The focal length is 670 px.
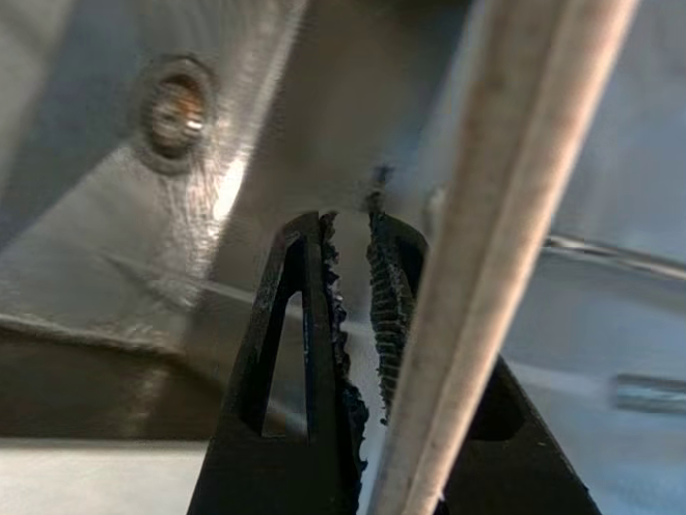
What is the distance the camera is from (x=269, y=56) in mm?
732

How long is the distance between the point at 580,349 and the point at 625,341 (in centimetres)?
3.9

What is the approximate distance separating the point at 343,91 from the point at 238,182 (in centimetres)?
15.0

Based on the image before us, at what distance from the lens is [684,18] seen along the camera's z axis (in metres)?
0.681

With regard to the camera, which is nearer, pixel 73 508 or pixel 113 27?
pixel 73 508

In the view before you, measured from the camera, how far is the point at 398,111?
681 mm

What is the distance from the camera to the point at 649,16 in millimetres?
694

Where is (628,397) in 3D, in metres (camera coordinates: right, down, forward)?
(0.248, 0.123, 0.604)

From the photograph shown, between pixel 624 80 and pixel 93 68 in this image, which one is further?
pixel 624 80

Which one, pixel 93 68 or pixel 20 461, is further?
pixel 93 68

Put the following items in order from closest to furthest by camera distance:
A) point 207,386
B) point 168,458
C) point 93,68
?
point 168,458 < point 93,68 < point 207,386

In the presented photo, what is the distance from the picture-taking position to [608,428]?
0.607m

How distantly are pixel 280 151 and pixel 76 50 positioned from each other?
0.812ft

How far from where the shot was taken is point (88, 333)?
0.630m

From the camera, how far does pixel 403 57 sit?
69.1 centimetres

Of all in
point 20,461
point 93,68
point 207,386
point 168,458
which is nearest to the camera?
point 20,461

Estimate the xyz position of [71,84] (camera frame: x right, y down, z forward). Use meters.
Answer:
(-0.232, -0.146, 0.546)

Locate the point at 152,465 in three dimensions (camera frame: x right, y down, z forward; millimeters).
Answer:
(-127, 138, 430)

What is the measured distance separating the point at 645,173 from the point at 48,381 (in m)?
0.562

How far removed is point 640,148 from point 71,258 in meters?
0.552

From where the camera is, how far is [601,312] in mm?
642

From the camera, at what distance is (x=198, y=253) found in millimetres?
718

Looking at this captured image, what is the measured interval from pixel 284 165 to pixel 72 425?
1.295 feet
